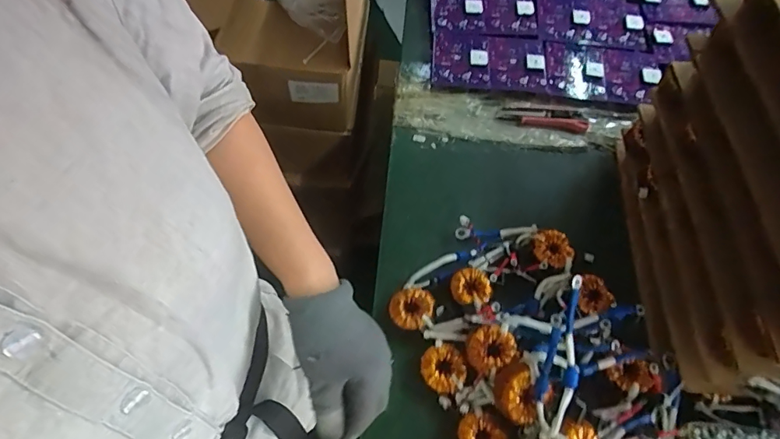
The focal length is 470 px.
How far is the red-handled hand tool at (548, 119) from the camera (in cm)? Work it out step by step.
Edges: (497, 111), (589, 125)
Physical size across the view ≈ 15.9 cm
Size in pixels = √((589 - 497)² + (125 - 111)²) = 93 px
Distance from the camera = focal length × physical size / size in pixels = 470 × 15.9 / 93 = 80.4 cm
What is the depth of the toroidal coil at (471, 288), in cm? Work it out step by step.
Edges: (449, 286), (491, 286)
Physical size across the view ≈ 5.6 cm
Size in pixels = 491 - 449 = 42 px
Distance from the camera = focal length × physical size / size in pixels = 470 × 5.6 / 42 = 62.7 cm
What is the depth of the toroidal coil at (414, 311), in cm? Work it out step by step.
Edges: (387, 307), (434, 307)
Physical size across the view ≈ 6.1 cm
Size in pixels = 434 - 387 = 47 px
Distance from the camera = focal length × physical size / size in pixels = 470 × 6.1 / 47 = 61.0 cm
